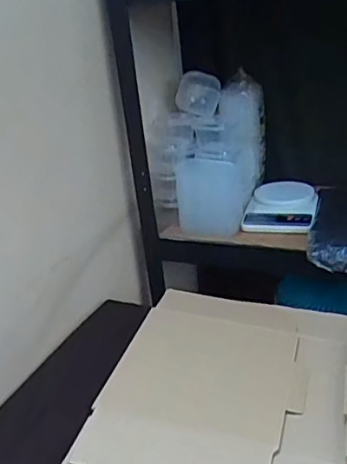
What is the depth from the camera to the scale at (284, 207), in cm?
106.3
